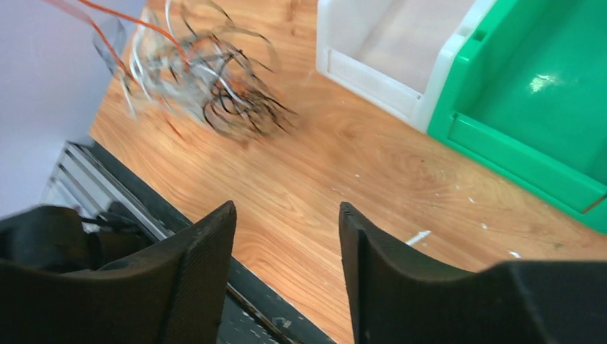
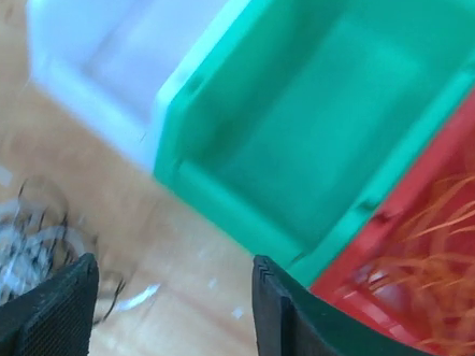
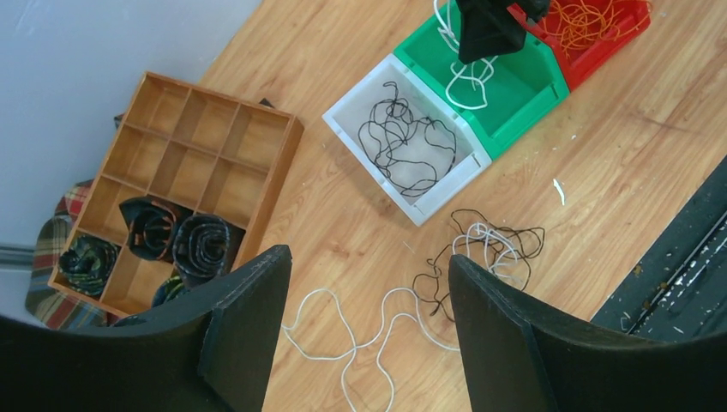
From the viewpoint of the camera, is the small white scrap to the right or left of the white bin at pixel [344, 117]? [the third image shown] right
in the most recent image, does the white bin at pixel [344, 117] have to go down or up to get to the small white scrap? down
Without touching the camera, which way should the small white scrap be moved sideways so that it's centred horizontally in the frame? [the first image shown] left
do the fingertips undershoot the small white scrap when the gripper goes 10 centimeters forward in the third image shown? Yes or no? yes
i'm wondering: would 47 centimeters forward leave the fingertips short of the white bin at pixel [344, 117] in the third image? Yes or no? no
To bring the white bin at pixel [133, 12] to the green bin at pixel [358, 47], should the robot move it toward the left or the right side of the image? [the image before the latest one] right
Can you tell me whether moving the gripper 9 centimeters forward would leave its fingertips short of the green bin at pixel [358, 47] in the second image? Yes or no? yes
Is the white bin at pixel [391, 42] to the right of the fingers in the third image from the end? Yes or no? yes
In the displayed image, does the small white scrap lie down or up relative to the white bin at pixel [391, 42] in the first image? down
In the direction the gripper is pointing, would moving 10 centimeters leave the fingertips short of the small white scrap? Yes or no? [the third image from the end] no
